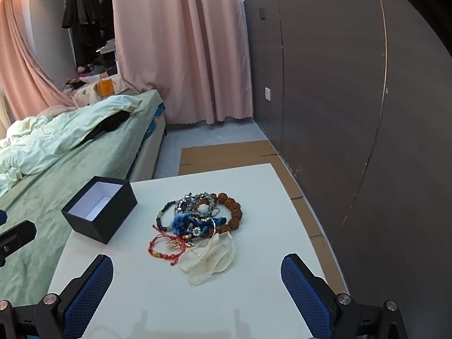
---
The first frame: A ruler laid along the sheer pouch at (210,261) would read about 82 millimeters.
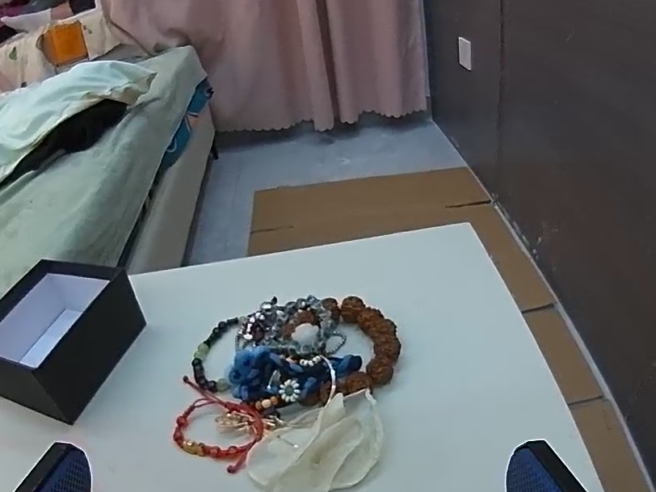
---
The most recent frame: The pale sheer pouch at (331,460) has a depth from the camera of 269 millimeters.
